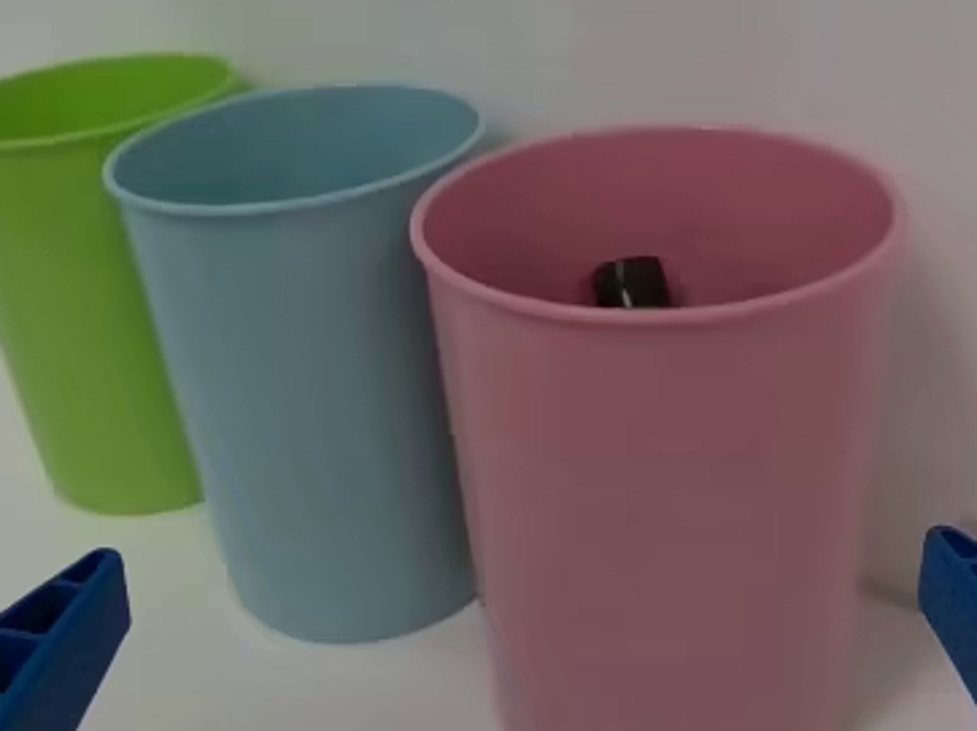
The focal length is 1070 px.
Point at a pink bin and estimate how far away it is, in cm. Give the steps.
Position in the image: (665, 565)
Endpoints: (462, 476), (864, 476)
Apparent size = 864 - 462 = 402 px
Physical size ≈ 13.5 cm
Distance from the camera = focal length × physical size / apparent size = 1070 × 13.5 / 402 = 35.9 cm
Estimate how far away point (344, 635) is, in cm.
49.1
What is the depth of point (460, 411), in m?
0.36
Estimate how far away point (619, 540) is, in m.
0.33
